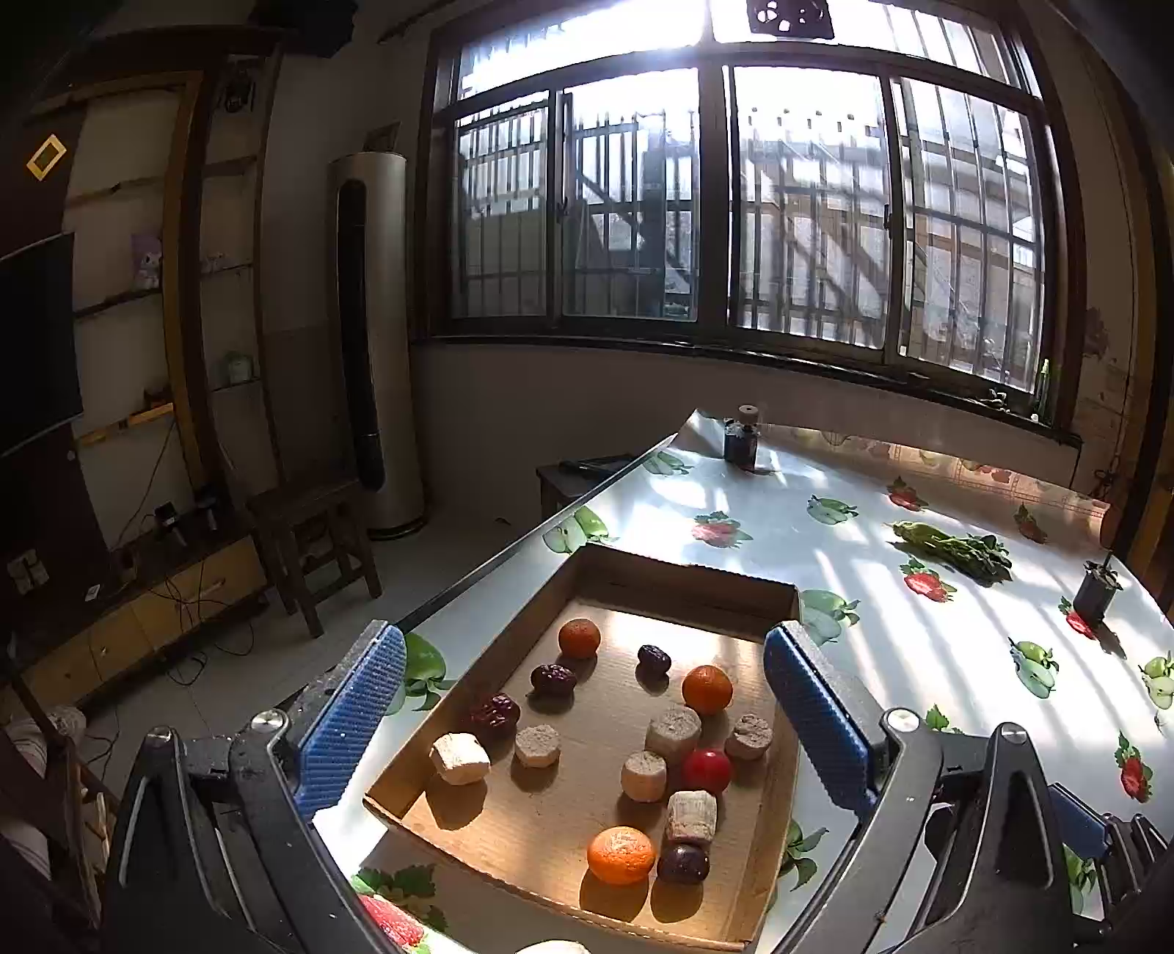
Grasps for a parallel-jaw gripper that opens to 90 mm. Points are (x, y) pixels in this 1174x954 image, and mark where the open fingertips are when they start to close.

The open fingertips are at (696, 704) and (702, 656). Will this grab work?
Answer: No

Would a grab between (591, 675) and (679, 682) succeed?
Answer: No

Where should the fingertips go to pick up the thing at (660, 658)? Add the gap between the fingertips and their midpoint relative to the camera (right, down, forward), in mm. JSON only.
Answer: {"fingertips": [[650, 638], [657, 696]], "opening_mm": 60, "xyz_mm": [50, 126, 312]}

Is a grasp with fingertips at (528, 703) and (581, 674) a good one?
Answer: Yes

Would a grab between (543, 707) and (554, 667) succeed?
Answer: Yes

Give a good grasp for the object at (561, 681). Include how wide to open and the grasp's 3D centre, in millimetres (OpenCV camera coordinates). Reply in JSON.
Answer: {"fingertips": [[519, 671], [593, 698]], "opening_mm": 58, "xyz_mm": [-21, 132, 294]}

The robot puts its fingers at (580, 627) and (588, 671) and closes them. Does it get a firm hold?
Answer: Yes

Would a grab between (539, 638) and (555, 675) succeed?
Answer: No

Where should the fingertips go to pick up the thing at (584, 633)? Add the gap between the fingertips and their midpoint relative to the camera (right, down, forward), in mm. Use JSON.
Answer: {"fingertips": [[558, 623], [614, 671]], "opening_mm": 68, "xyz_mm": [-1, 115, 329]}

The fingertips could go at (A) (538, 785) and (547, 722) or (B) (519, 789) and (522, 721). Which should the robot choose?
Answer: A

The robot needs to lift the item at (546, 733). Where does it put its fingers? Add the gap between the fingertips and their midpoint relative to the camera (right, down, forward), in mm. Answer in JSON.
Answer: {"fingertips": [[540, 785], [544, 721]], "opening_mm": 49, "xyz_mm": [-26, 157, 242]}

